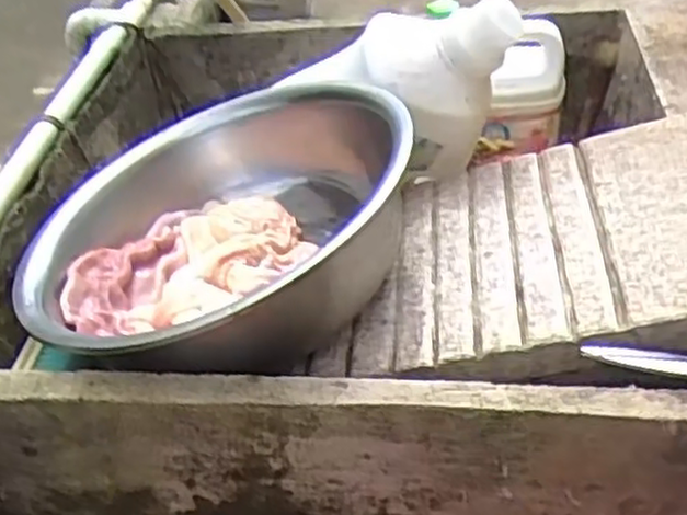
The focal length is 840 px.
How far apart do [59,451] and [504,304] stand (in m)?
0.332

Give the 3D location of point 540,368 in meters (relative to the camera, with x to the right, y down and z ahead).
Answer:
(0.134, 0.075, 0.576)

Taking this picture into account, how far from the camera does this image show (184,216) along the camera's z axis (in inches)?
30.93

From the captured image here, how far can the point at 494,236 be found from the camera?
26.59 inches

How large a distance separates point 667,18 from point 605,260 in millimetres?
453

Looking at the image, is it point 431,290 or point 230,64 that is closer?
point 431,290

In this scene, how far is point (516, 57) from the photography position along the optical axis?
0.861m

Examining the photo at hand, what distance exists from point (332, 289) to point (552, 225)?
0.621 feet

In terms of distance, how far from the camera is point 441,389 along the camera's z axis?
53.7 centimetres

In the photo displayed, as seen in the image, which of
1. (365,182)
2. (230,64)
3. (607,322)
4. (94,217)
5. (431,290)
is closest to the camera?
(607,322)

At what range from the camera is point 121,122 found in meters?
0.917

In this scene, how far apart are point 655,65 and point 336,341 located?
0.453 m

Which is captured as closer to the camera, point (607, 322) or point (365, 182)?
point (607, 322)

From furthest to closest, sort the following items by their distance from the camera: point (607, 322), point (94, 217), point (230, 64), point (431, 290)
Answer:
point (230, 64) → point (94, 217) → point (431, 290) → point (607, 322)

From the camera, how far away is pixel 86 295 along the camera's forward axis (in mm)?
694

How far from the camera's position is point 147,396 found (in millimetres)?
554

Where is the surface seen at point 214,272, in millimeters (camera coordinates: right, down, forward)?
(-111, 13, 712)

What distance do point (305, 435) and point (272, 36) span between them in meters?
0.602

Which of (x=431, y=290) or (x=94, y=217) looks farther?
(x=94, y=217)

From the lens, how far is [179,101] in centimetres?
104.8

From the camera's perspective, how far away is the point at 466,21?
745mm

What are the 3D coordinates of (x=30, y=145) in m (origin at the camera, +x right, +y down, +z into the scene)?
(-0.287, -0.103, 0.753)

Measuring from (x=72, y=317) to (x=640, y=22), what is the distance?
662mm
